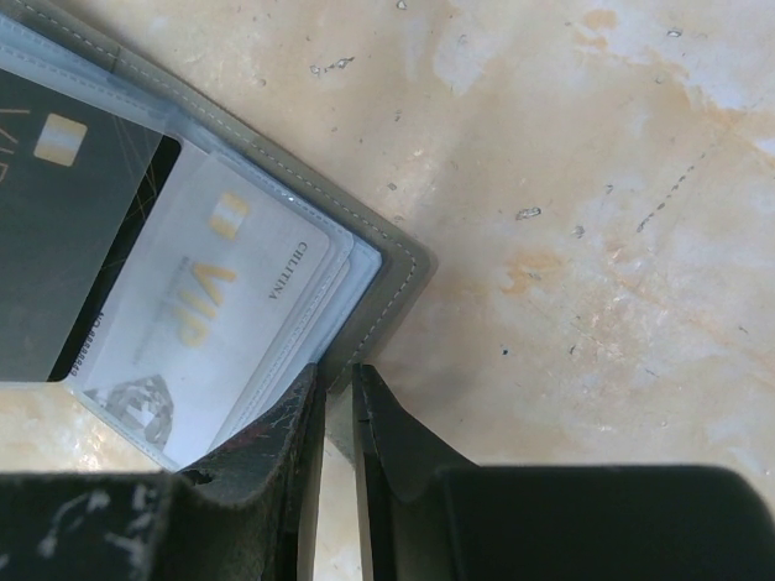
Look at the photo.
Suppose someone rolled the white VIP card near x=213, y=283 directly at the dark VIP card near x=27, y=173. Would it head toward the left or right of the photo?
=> Left
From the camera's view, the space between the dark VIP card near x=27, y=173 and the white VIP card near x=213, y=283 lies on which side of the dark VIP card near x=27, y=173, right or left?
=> Right
